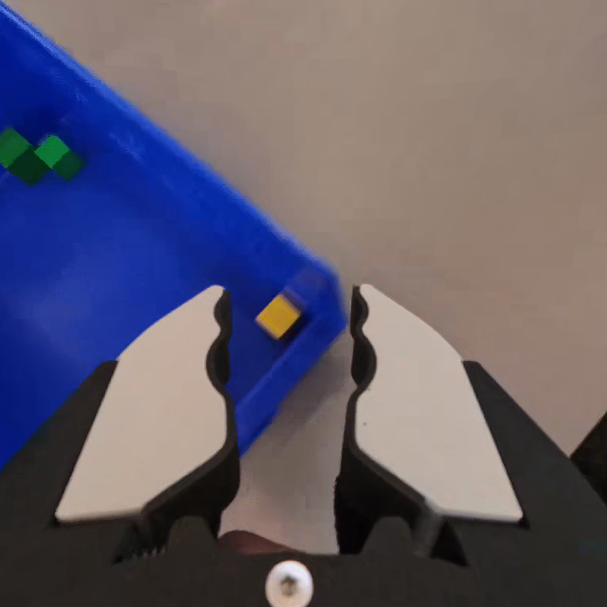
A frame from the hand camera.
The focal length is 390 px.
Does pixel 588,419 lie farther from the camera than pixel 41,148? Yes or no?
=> No
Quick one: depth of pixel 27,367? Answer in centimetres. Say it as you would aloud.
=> Twenty-seven centimetres
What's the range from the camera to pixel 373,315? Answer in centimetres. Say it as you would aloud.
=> Eleven centimetres
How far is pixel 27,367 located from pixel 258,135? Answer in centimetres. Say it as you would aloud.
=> Twenty-four centimetres
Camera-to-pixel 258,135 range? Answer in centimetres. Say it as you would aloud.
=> Thirty centimetres
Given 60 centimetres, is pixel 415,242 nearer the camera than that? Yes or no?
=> Yes
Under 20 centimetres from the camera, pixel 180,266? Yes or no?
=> No
